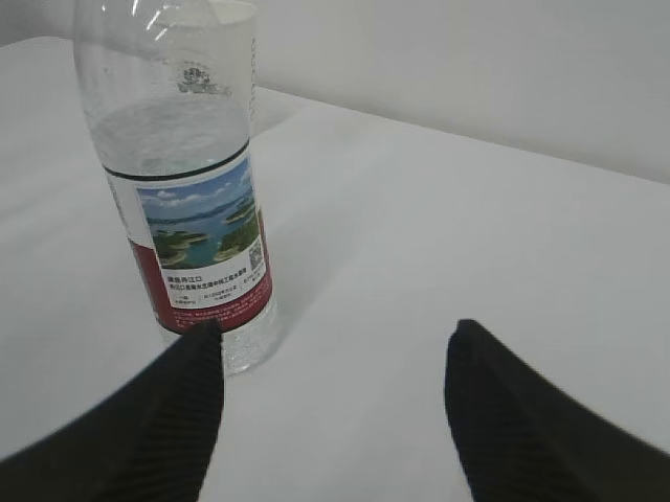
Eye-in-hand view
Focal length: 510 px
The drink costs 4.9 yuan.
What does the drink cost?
4.9 yuan
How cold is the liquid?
I can't tell its temperature from a photo.
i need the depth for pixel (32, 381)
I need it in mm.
Roughly 279 mm.
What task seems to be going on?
The gripper seems to be approaching a clear bottle on a white surface, perhaps to grasp it.
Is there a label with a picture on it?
Yes, there is.
